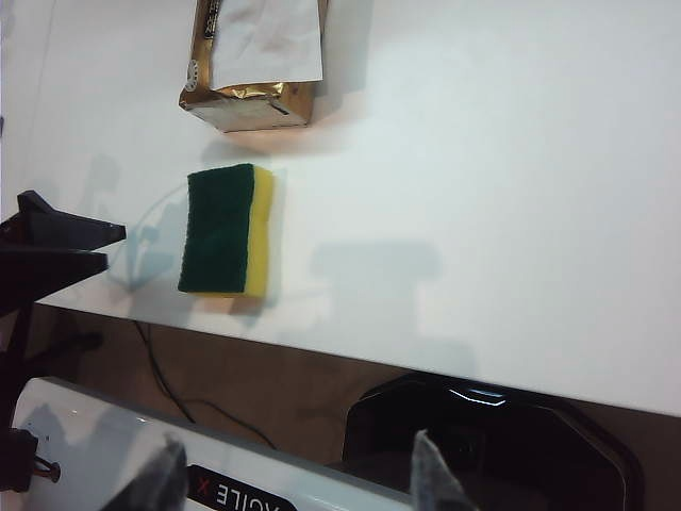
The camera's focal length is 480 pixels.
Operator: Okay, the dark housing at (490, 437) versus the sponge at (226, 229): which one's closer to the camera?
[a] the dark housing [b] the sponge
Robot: b
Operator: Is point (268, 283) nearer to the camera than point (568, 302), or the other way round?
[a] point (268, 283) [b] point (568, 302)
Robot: b
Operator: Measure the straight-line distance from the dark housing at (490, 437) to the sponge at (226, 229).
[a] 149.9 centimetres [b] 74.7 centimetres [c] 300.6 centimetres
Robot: b
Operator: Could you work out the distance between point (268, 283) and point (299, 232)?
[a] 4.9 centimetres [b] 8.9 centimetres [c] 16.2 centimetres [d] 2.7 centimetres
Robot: a
